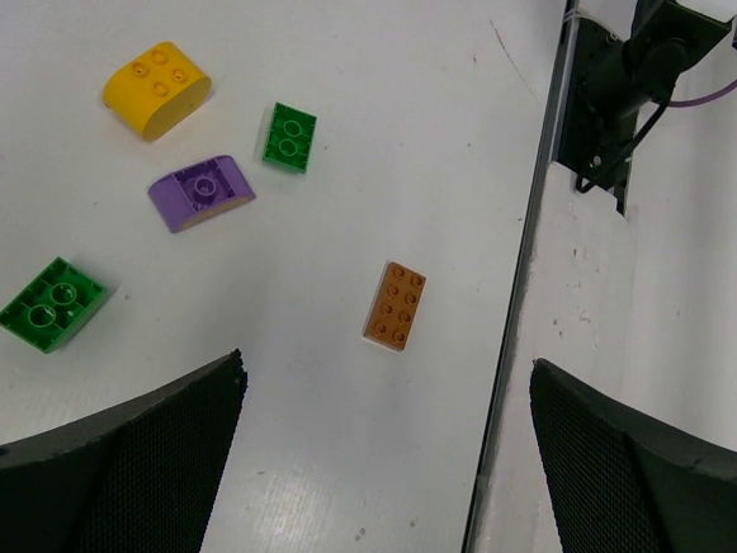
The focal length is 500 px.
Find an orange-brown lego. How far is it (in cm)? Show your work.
Pixel: (393, 311)
Opposite edges: (382, 344), (407, 269)
Span in pixels = √((407 - 382)² + (344 - 269)²) = 79 px
True span ≈ 6.3 cm
Depth = focal length × true span / span in pixels = 500 × 6.3 / 79 = 39.9 cm
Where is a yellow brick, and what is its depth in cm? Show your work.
Pixel: (159, 88)
Opposite edges: (125, 120), (187, 59)
Span in pixels = √((187 - 125)² + (120 - 59)²) = 87 px
True span ≈ 5.8 cm
Depth = focal length × true span / span in pixels = 500 × 5.8 / 87 = 33.3 cm
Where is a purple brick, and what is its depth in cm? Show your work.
Pixel: (195, 193)
Opposite edges: (158, 209), (242, 173)
Span in pixels = √((242 - 158)² + (209 - 173)²) = 91 px
True span ≈ 6.0 cm
Depth = focal length × true span / span in pixels = 500 × 6.0 / 91 = 33.0 cm
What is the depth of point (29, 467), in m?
0.068
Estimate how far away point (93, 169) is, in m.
0.319
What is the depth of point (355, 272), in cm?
38.4
